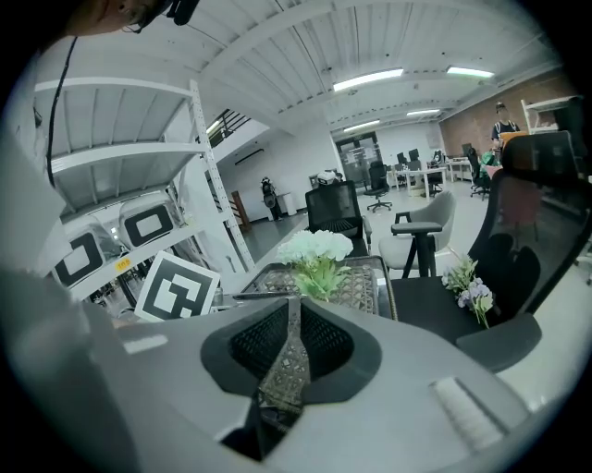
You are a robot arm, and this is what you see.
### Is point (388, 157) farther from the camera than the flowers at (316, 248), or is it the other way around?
Point (388, 157).

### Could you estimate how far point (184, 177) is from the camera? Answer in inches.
34.1 inches.

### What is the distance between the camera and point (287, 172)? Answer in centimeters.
419.4 centimeters.

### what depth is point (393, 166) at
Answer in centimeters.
388.7 centimeters.

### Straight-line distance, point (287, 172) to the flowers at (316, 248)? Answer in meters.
4.396 meters.

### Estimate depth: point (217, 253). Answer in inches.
44.7 inches.

